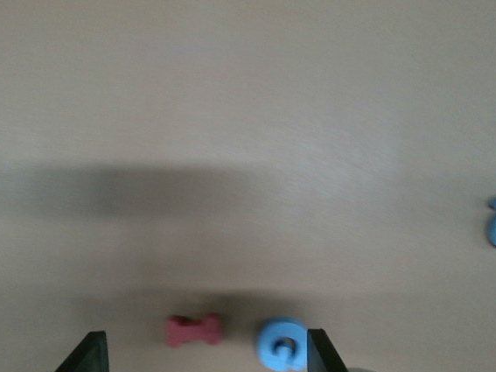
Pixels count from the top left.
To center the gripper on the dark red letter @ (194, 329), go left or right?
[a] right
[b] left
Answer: [b]
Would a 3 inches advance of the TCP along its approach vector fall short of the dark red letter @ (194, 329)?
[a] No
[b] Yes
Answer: [a]
